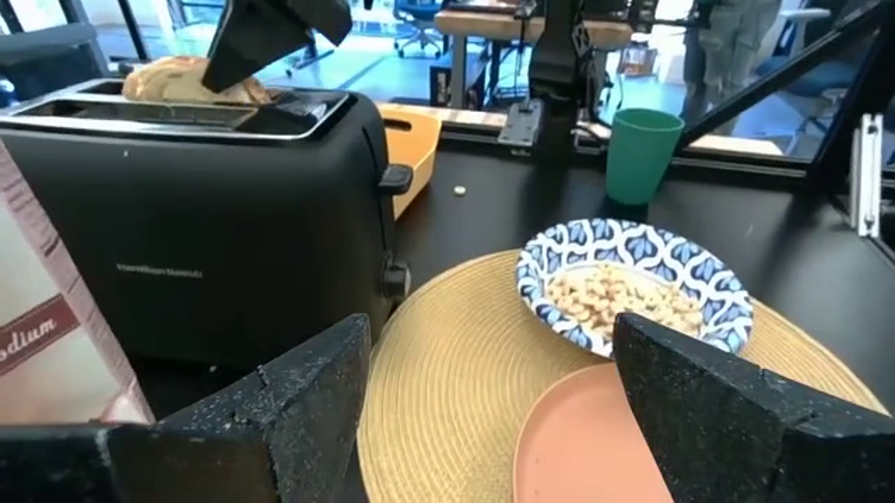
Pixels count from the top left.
How far up or down in the gripper frame must the TCP shift to be aligned with the bag at <66, 372>, in millimeters?
Answer:
62 mm down.
I need to line up with the blue-and-white dish at <579, 243>. How far sideways, in millimeters?
Answer:
112 mm to the right.
Q: lateral offset of the bag at <66, 372> from the end effector's fingertips. Answer in millimeters.
Answer:
183 mm to the left.
Determine the axial distance between the fingertips and the blue-and-white dish at <579, 243>. Answer in millimeters.
Answer:
About 319 mm.
